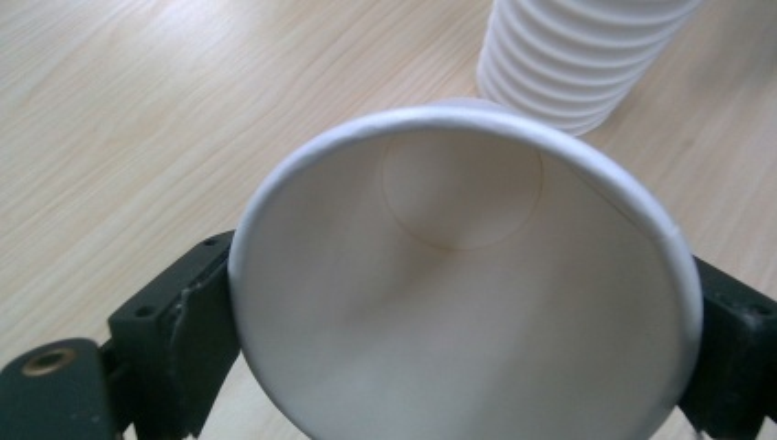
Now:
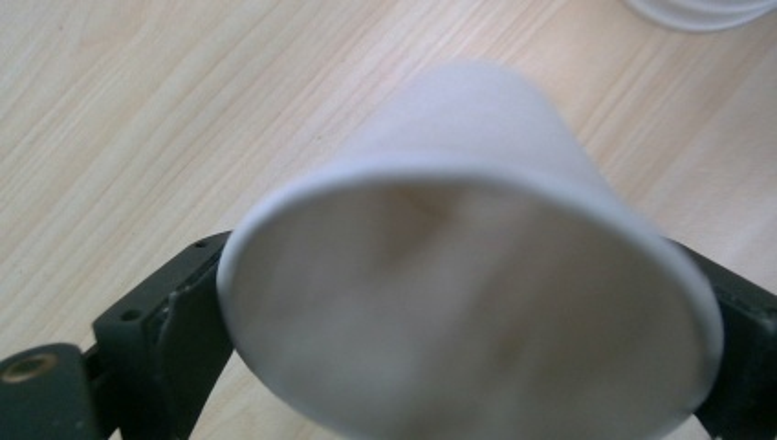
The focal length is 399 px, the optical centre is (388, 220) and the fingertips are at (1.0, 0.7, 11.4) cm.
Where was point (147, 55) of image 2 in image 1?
[158, 149]
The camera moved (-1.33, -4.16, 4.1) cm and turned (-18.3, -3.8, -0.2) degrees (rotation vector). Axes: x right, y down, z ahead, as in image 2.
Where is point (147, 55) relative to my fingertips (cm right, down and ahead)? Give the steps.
In image 1: (158, 149)
Lens distortion: small
Corrected for the turn = (158, 149) rotated by (18.3, 3.8, 0.2) degrees = (169, 9)
Shift in y = 9 − 55 = -46 px
Pixels from centre = 9 − 220 = -211 px
Depth = (focal length × move down − pixels from centre × move ahead) / shift = (399 × (-4.16) − (-211) × 4.1) / (-46) = (-1659.84 − (-865.1)) / (-46) = -794.74 / (-46) = 17.3 cm
Right of the camera ≈ -10.6 cm
Down from the camera ≈ -7.2 cm
Offset = (right, down, depth) − fingertips = (-10.6, -7.2, 17.3) − (1.0, 0.7, 11.4) = (-11.6, -7.9, 5.9) cm
Between the fingers? no
